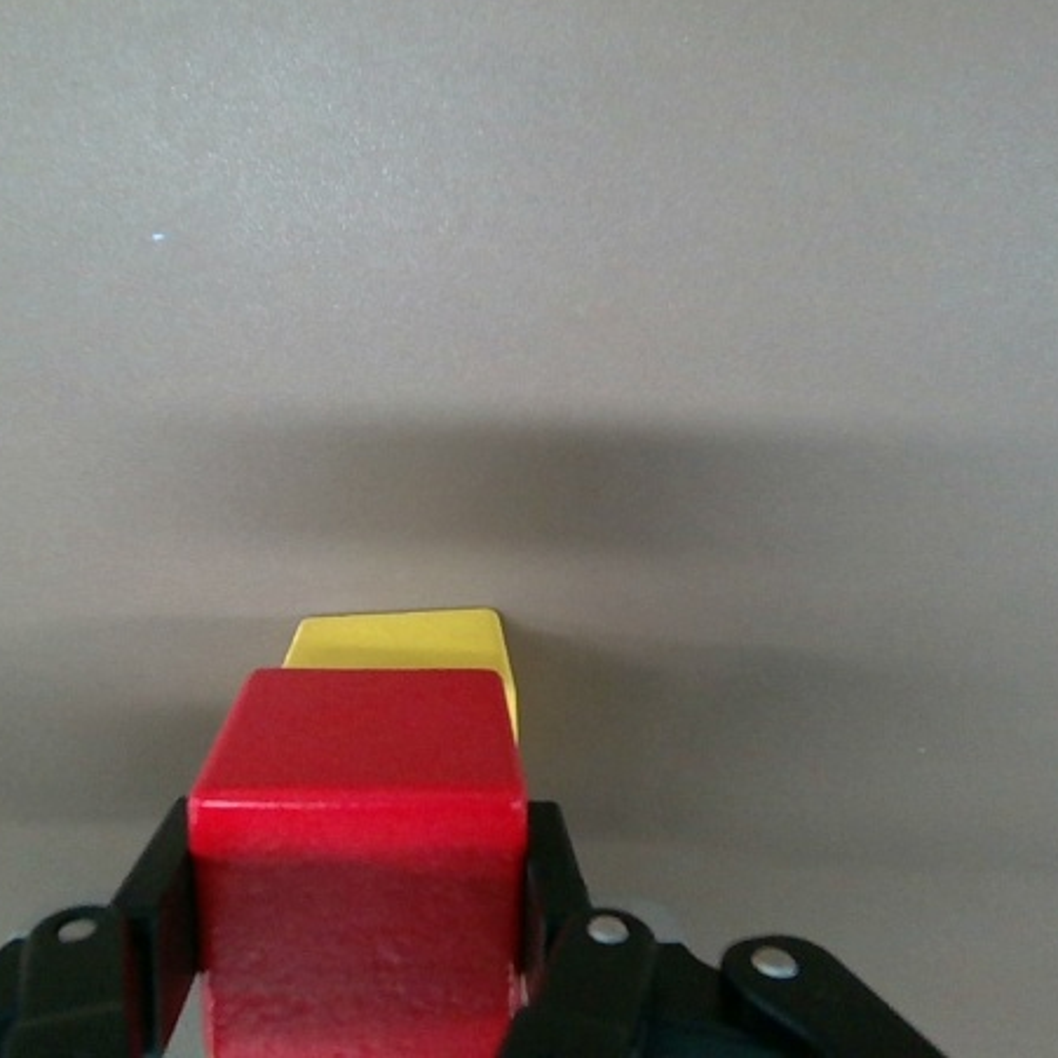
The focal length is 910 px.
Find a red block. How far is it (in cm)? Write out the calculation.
Location: (360, 794)
Opposite edges: (195, 863), (521, 863)
Size in the image = 521 − 195 = 326 px
Real size ≈ 4.7 cm
Distance = focal length × real size / size in the image = 910 × 4.7 / 326 = 13.1 cm
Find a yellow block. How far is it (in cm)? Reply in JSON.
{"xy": [444, 636], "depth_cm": 20.9}
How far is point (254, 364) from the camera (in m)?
0.209
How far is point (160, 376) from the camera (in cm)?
20.9
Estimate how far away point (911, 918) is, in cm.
24.3
